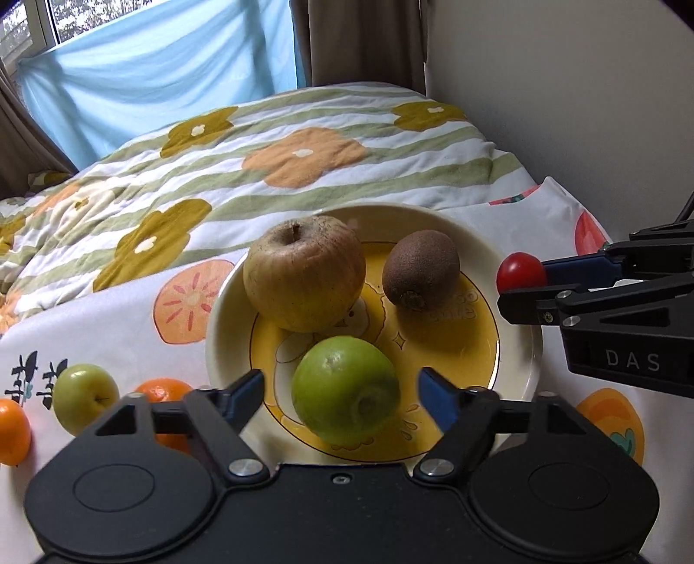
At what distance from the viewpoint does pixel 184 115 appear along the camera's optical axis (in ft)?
3.750

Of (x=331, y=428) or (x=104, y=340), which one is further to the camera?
(x=104, y=340)

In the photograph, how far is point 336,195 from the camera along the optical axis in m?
0.601

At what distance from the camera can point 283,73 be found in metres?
1.157

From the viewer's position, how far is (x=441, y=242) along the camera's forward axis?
0.199m

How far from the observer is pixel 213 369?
165mm

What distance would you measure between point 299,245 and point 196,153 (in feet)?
2.730

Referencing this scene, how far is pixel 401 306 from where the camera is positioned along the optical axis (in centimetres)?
19.8

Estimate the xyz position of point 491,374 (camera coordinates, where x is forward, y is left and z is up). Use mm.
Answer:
(176, -90, -44)

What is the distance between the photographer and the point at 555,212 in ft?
0.822

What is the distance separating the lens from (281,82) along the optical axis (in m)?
1.188

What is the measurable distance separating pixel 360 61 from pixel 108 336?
132.8cm

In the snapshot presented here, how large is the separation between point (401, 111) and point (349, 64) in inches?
19.01

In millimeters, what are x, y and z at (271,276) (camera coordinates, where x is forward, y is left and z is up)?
(166, 37, 13)

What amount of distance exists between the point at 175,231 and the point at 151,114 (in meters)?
0.993

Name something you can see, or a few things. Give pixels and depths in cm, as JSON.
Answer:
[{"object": "cream plate", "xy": [221, 329], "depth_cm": 18.5}, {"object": "green apple", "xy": [345, 393], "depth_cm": 12.7}, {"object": "small green fruit", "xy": [84, 398], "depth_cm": 15.0}, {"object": "kiwi", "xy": [420, 269], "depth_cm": 18.7}, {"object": "big yellow-brown apple", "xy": [302, 273], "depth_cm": 16.4}]

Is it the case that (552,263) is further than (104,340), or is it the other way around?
(104,340)
